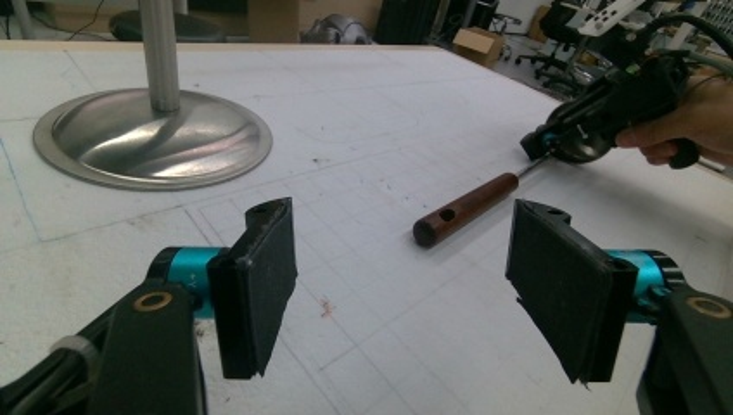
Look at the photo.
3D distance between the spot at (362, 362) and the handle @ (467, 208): 0.131 m
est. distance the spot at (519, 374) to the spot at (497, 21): 4.247 m
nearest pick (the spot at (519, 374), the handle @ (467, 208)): The spot at (519, 374)
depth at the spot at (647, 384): 0.068 m
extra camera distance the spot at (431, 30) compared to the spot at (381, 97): 3.075 m
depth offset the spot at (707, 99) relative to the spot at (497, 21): -3.444 m
